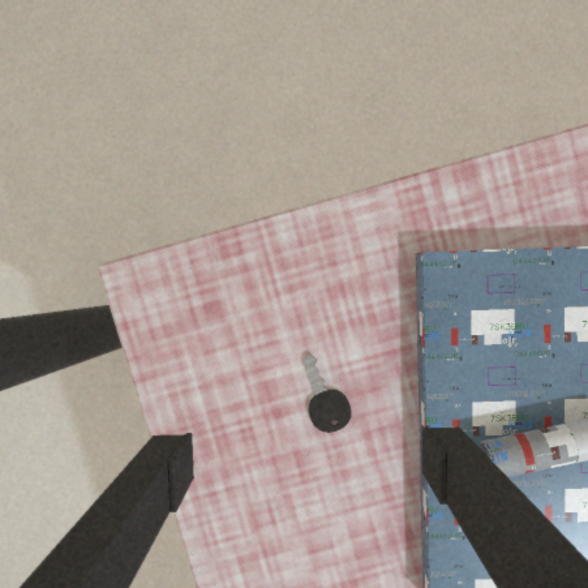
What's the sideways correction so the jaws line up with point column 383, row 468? My estimate is 47mm right.
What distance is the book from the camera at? I'd estimate 300mm.
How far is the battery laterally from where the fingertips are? That's 131mm right.
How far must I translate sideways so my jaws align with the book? 135mm right, roughly.
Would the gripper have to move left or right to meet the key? Right, that's it.
